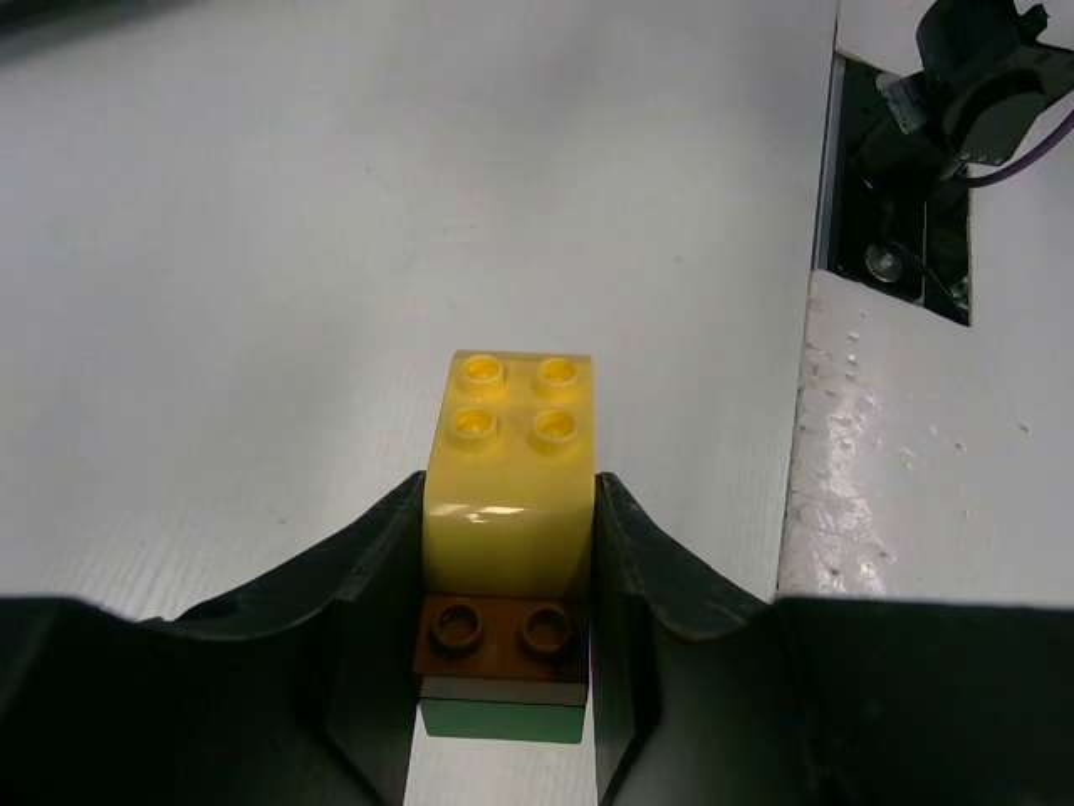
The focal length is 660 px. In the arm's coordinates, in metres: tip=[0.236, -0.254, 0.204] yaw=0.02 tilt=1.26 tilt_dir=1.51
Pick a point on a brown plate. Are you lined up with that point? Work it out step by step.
Brown plate: at (504, 633)
Where the gripper would land if lowered vertically: (506, 487)
Gap right in the picture: about -0.004 m
Gap up in the picture: about -0.033 m
Picture right, in the arm's axes = (cos(yaw), sin(yaw)) = (cos(0.02), sin(0.02)) = (1.000, 0.020)
Picture up, in the arm's axes = (-sin(yaw), cos(yaw)) = (-0.020, 1.000)
Move = gap right * picture right + gap up * picture up = -0.004 * (1.000, 0.020) + (-0.033) * (-0.020, 1.000) = (-0.003, -0.033) m
Goal = tip + move = (0.236, -0.254) + (-0.003, -0.033) = (0.233, -0.287) m
Length of the move = sqrt((-0.003)^2 + (-0.033)^2) = 0.033 m
Lined up (within 0.02 m)? 0.033 >= 0.02, so no
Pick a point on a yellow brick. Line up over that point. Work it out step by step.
Yellow brick: at (509, 462)
Where the gripper would land if lowered vertically: (506, 487)
Gap right in the picture: about -0.005 m
Gap up in the picture: about -0.002 m
Picture right, in the arm's axes = (cos(yaw), sin(yaw)) = (cos(0.02), sin(0.02)) = (1.000, 0.020)
Picture up, in the arm's axes = (-sin(yaw), cos(yaw)) = (-0.020, 1.000)
Move = gap right * picture right + gap up * picture up = -0.005 * (1.000, 0.020) + (-0.002) * (-0.020, 1.000) = (-0.005, -0.002) m
Goal = tip + move = (0.236, -0.254) + (-0.005, -0.002) = (0.231, -0.256) m
Length of the move = sqrt((-0.005)^2 + (-0.002)^2) = 0.005 m
Lined up already (within 0.02 m)? 0.005 < 0.02, so yes
